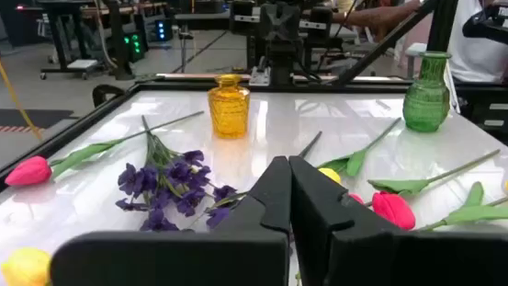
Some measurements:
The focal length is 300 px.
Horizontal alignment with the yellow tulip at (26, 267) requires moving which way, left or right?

Left.

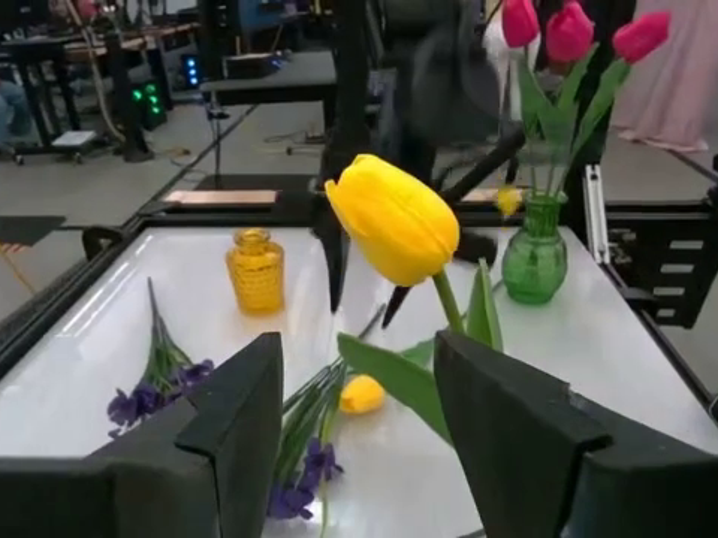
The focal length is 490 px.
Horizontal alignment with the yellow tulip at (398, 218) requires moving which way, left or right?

Right.

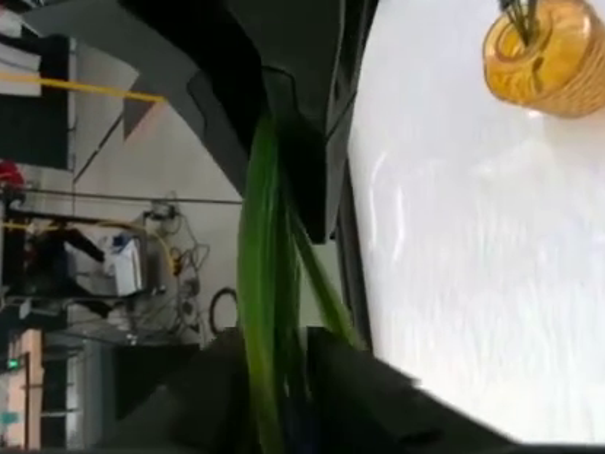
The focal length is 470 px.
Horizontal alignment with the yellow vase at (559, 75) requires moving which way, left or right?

Right.

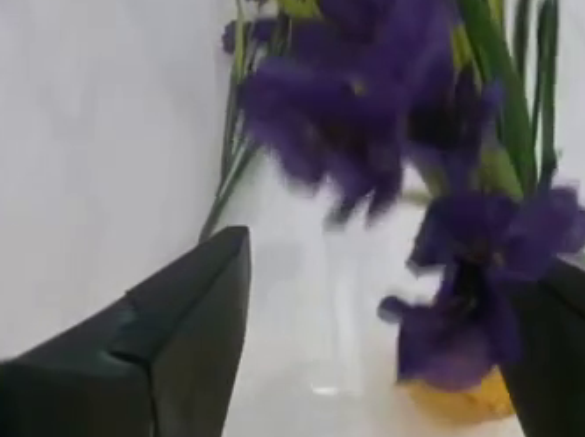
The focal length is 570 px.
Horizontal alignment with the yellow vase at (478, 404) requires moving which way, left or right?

Right.

